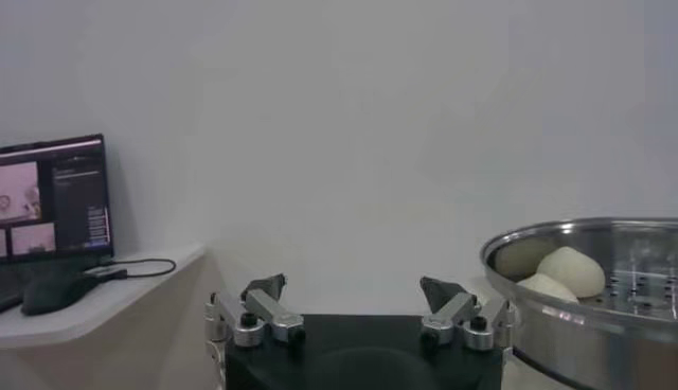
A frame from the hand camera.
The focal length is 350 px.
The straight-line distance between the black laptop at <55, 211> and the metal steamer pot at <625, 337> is 929 mm.
